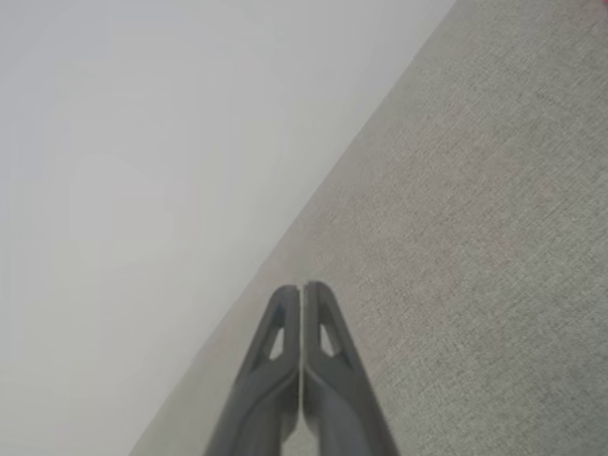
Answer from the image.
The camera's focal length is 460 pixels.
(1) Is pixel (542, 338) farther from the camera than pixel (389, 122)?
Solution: no
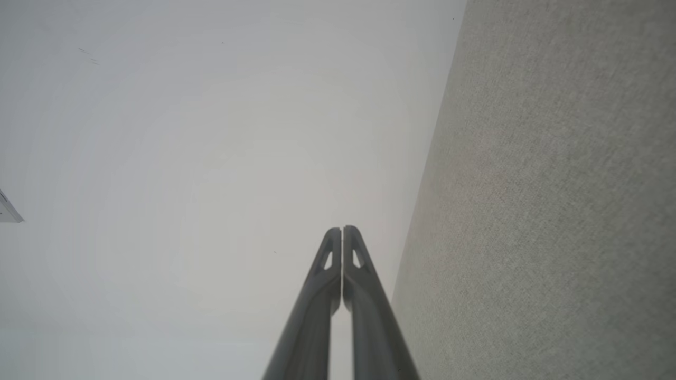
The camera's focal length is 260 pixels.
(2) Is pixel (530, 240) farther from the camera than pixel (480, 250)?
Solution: no
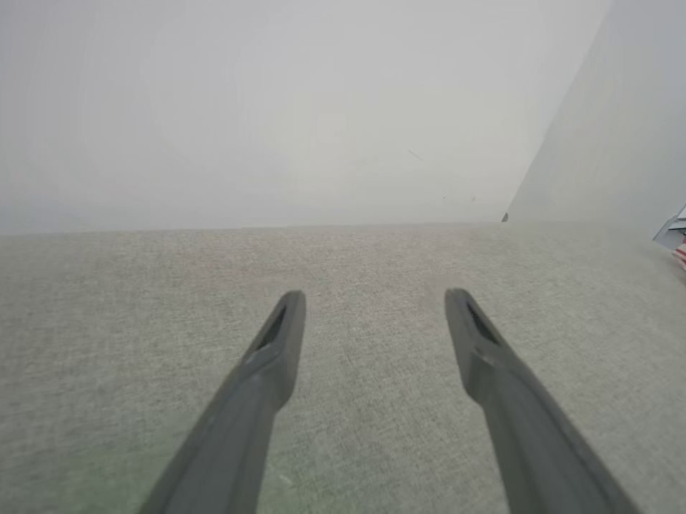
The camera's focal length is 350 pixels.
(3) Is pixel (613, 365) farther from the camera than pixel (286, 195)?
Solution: no
